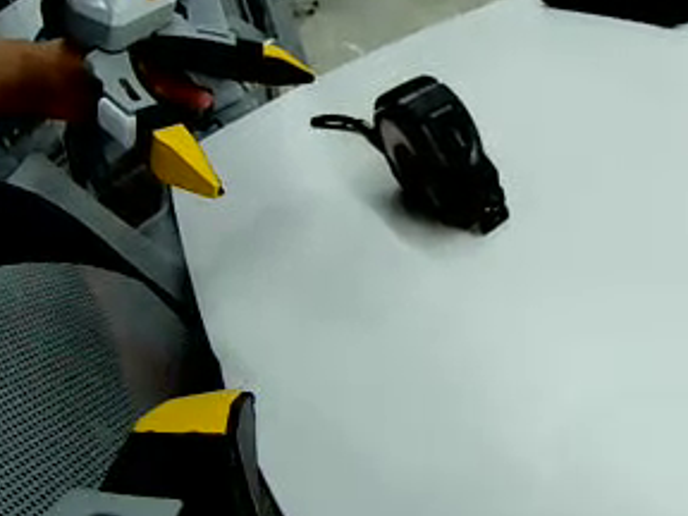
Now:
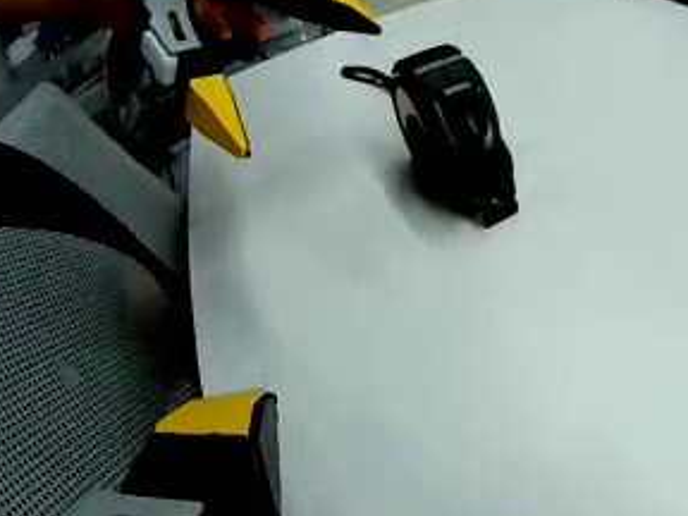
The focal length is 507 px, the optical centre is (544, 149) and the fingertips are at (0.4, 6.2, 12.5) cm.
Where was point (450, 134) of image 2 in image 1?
[440, 153]
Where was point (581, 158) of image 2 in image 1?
[556, 165]
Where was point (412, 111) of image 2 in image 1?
[400, 138]
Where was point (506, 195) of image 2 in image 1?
[497, 203]
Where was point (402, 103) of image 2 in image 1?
[388, 134]
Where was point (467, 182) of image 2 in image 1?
[459, 197]
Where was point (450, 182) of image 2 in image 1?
[443, 198]
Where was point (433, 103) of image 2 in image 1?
[421, 127]
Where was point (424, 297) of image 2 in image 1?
[425, 310]
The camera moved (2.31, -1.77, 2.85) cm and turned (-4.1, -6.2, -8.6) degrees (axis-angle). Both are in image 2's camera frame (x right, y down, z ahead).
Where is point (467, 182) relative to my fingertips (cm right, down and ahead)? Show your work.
Match in image 1: (459, 197)
Lens distortion: small
Without the rotation = (459, 197) rotated by (4.1, 6.2, 8.6) degrees = (511, 151)
Shift in x = 511 - 467 = 44 px
Pixels from centre = 511 - 544 = -33 px
Depth = (focal length * move right - pixels from centre * move ahead) / shift = (507 * 2.31 - (-33) * 2.85) / 44 = (1171.17 - (-94.05)) / 44 = 1265.22 / 44 = 28.8 cm
Right of the camera = (x - centre x) * depth / focal length = (467 - 544) * 28.8 / 507 = -4.4 cm
Down from the camera = (y - centre y) * depth / focal length = (182 - 149) * 28.8 / 507 = 1.9 cm
Offset = (right, down, depth) - fingertips = (-4.4, 1.9, 28.8) - (0.4, 6.2, 12.5) = (-4.8, -4.3, 16.3) cm
Is that point where the fingertips would close? no
